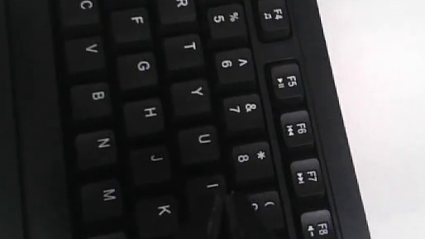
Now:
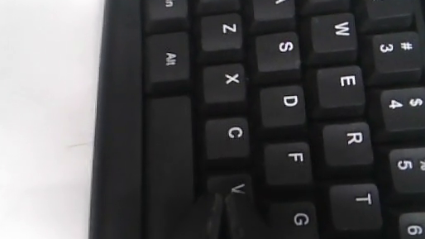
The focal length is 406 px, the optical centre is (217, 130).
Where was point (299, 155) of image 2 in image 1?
[139, 17]
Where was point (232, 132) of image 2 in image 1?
[83, 3]
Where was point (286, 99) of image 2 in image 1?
out of view
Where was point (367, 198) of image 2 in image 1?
[192, 45]
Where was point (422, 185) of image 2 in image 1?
[231, 31]
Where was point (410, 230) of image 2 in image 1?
[223, 64]
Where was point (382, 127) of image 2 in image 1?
out of view
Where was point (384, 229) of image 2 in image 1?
[205, 66]
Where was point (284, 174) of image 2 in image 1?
[127, 32]
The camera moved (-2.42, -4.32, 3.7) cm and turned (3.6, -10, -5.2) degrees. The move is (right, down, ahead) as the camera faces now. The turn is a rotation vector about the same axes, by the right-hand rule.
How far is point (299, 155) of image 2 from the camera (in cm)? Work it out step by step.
Match in image 1: (139, 17)
Lens distortion: small
Without the rotation = (139, 17) rotated by (-3.6, 10, 5.2) degrees = (220, 42)
Disparity in y = 42 - 155 = -113 px
Pixels from centre = 42 - 130 = -88 px
Depth = (focal length · move down - pixels from centre · move ahead) / disparity = (406 · (-4.32) - (-88) · 3.7) / (-113) = (-1753.92 - (-325.6)) / (-113) = -1428.32 / (-113) = 12.6 cm
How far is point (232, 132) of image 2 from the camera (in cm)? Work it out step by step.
Match in image 1: (83, 3)
Lens distortion: small
Without the rotation = (83, 3) rotated by (-3.6, 10, 5.2) degrees = (170, 27)
Disparity in y = 27 - 132 = -105 px
Pixels from centre = 27 - 130 = -103 px
Depth = (focal length · move down - pixels from centre · move ahead) / disparity = (406 · (-4.32) - (-103) · 3.7) / (-105) = (-1753.92 - (-381.1)) / (-105) = -1372.82 / (-105) = 13.1 cm
